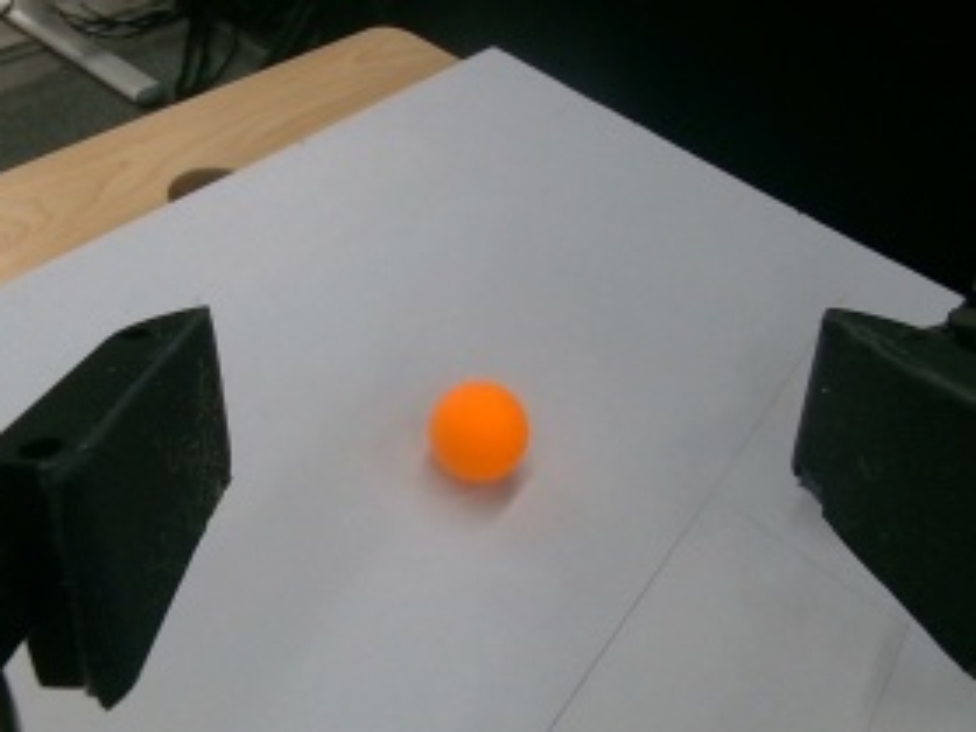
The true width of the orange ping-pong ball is 4 cm.
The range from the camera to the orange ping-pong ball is 29 cm.
